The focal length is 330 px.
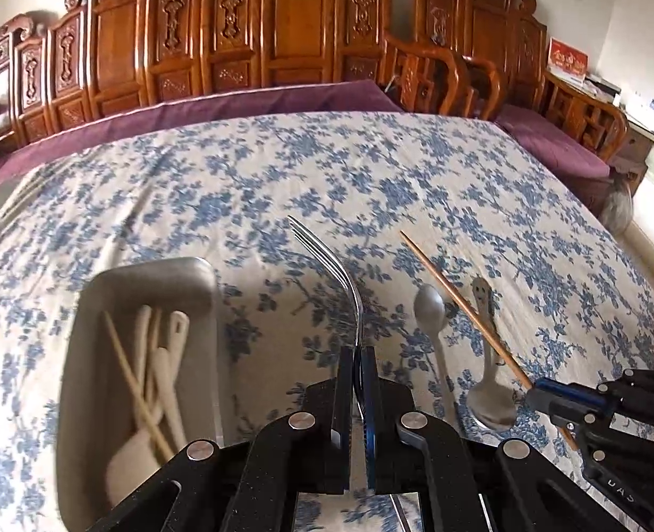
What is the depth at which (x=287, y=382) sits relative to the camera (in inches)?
9.11

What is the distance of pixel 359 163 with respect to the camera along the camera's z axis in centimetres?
45.2

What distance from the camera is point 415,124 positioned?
0.580 metres

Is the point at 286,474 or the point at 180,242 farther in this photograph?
the point at 180,242

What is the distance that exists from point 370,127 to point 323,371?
1.499 feet

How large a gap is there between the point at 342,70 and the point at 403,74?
270mm

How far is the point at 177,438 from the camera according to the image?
7.35 inches

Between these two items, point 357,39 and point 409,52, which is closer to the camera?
point 409,52

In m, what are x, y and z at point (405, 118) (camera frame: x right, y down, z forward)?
(0.152, -0.299, 0.598)

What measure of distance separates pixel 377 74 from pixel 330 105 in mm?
361

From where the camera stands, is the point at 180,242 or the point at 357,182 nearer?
the point at 180,242

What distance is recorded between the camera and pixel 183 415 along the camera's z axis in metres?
0.205

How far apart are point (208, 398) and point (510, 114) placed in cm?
131.6

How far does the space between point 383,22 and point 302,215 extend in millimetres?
1094

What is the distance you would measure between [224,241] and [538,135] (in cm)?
107.2

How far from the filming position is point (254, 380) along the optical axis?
0.758 ft

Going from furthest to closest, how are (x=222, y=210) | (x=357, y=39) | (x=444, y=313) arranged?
1. (x=357, y=39)
2. (x=222, y=210)
3. (x=444, y=313)

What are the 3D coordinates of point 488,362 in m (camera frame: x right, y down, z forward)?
(0.134, 0.081, 0.241)

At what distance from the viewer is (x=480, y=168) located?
1.558 feet

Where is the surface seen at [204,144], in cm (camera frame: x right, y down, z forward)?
(-20.6, -20.0, 49.0)

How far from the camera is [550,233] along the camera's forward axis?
371mm

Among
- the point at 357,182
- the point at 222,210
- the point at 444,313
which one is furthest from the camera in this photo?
the point at 357,182

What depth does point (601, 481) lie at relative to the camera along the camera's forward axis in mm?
92
